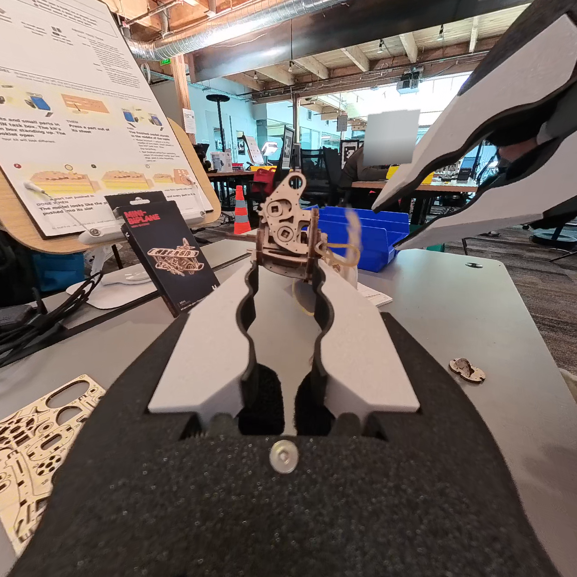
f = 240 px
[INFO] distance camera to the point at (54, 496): 0.047 m
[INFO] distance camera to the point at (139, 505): 0.043 m
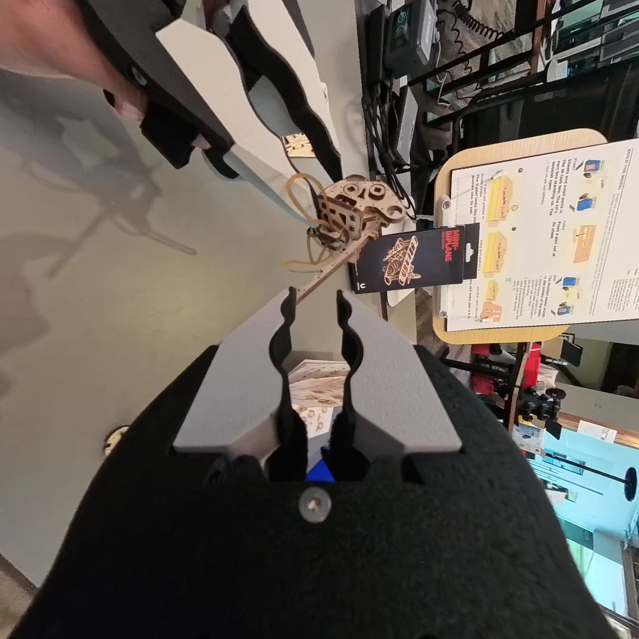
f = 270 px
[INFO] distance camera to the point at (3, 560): 0.201 m
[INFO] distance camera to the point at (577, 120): 1.094 m
